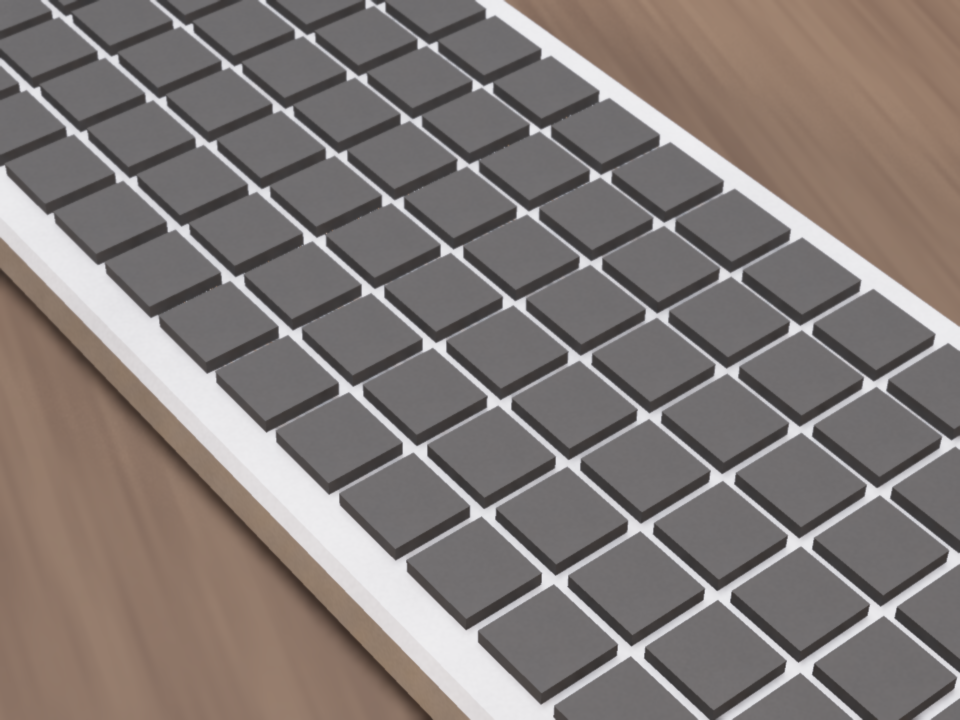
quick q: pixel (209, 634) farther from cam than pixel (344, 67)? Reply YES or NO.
NO

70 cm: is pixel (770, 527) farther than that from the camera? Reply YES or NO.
NO

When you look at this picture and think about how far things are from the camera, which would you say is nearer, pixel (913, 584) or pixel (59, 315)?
Of pixel (913, 584) and pixel (59, 315), nearest the camera position is pixel (913, 584).

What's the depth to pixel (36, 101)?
Looking through the camera, pixel (36, 101) is about 44.6 cm away.

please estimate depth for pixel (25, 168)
Pixel (25, 168) appears at a camera distance of 42.9 cm.

